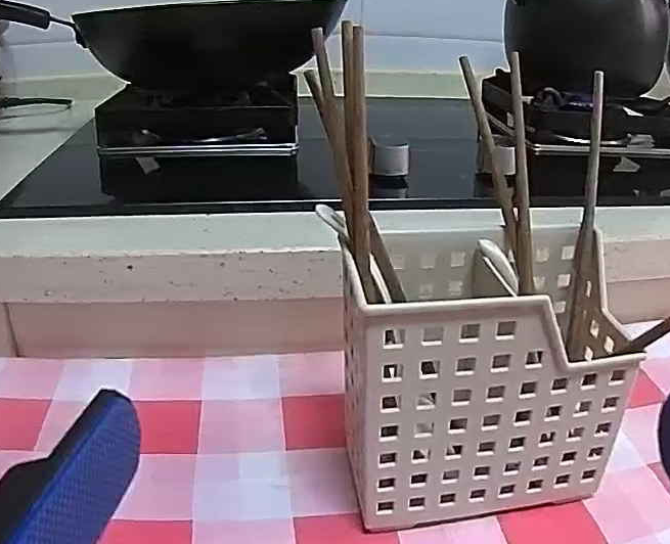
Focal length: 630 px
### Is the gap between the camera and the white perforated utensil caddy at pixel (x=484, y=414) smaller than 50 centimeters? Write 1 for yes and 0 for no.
1

